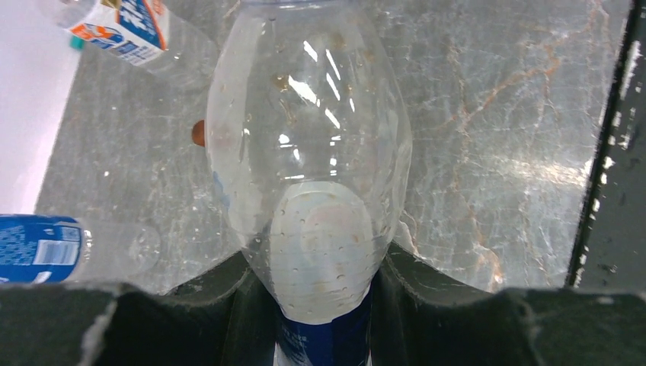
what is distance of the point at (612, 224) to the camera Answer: Roughly 23.6 cm.
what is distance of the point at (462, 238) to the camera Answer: Roughly 27.5 cm.
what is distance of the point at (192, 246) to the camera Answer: Roughly 38.6 cm.
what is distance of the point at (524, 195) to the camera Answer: Roughly 26.1 cm.
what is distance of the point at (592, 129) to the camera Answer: Roughly 24.9 cm.
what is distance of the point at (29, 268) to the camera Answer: Roughly 28.0 cm.
